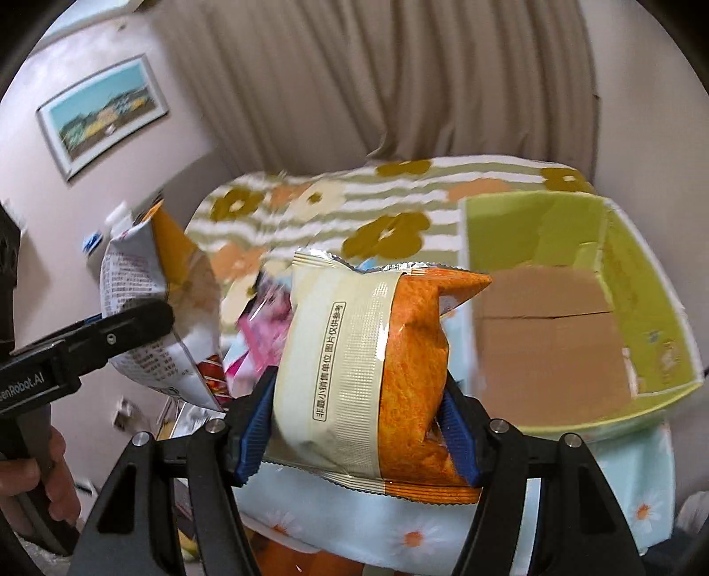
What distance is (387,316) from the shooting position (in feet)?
0.306

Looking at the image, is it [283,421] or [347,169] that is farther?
[347,169]

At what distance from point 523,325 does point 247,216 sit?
116.5 cm

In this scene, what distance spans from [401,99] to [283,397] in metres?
1.374

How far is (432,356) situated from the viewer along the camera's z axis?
9.3 cm

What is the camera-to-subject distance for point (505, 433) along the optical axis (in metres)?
0.068

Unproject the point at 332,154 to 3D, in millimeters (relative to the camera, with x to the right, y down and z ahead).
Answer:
(-123, -825, 1367)

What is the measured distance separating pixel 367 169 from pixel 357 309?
1.219 meters

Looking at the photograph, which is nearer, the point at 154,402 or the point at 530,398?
the point at 530,398

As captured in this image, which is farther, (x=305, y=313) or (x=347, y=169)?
(x=347, y=169)

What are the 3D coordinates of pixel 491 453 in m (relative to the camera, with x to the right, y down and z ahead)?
(0.040, 0.044, 0.064)

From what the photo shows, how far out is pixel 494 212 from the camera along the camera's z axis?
1.020 ft

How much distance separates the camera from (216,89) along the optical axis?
108.9cm

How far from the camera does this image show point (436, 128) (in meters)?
1.101

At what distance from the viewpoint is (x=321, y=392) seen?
0.299ft

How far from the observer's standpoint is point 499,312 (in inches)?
12.17

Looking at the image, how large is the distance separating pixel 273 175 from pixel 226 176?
31.8cm

